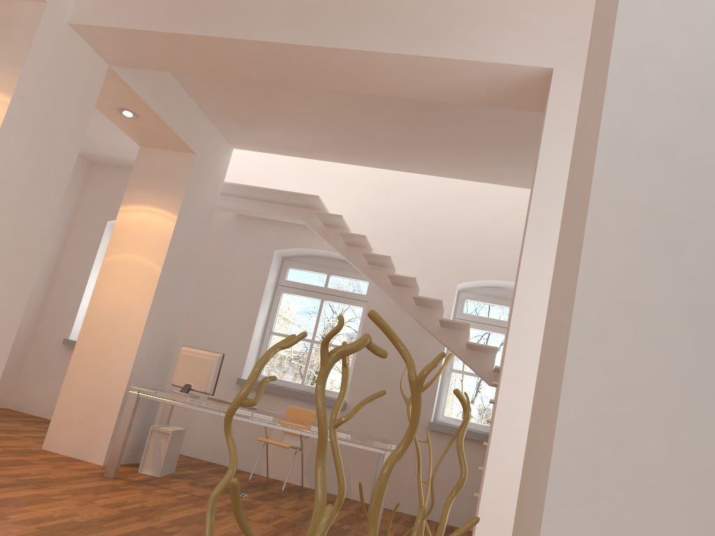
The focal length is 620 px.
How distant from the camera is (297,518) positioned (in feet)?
16.7

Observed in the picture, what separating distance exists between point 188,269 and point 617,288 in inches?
235

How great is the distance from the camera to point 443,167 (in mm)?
6048

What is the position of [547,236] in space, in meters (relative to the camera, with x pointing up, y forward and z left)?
(0.16, 3.19, -0.98)

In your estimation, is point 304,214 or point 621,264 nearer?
point 621,264

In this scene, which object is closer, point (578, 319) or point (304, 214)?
point (578, 319)

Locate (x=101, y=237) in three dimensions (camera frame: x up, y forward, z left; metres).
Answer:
(0.40, 8.24, 3.40)

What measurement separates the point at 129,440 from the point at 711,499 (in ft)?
19.3

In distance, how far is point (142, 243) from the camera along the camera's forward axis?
19.4ft

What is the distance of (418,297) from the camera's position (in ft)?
20.1

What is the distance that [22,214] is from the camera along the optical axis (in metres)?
4.04

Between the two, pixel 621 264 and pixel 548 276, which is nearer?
pixel 621 264

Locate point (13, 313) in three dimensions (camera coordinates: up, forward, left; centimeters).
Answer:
(-30, 411, 228)

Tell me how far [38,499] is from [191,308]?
13.2 feet

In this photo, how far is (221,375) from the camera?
7.44 m

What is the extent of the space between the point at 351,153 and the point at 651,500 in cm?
577

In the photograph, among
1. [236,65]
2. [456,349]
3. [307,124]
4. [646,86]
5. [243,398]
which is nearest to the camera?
[646,86]

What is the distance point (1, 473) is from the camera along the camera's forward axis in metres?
4.27

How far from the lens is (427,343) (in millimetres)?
7102

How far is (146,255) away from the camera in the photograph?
5872 millimetres

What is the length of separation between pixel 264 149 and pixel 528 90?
11.7ft

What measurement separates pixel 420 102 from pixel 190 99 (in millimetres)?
2252

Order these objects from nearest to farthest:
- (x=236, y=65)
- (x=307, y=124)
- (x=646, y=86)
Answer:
(x=646, y=86) → (x=236, y=65) → (x=307, y=124)
